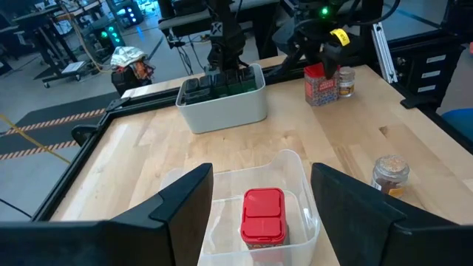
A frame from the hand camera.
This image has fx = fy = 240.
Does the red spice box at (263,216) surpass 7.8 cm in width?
No.
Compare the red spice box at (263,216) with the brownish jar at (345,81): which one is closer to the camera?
The red spice box.
